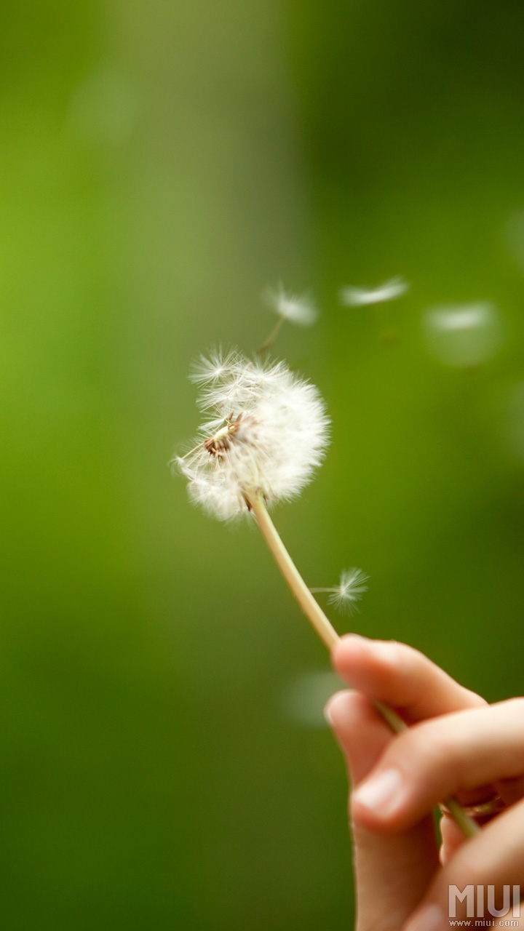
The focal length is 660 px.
distance from camera to the dandelion stem seen at <333, 635>? Measure in cm. 15.9 cm
Find the depth of the spot at <415, 678>. Measure in cm. 15.9 cm
Quick check: how far is the spot at <415, 678> from the dandelion stem seen at <333, 635>? Measure in cm. 2.2 cm
I need to know: is the spot at <407, 674> over 30 cm from the camera? No
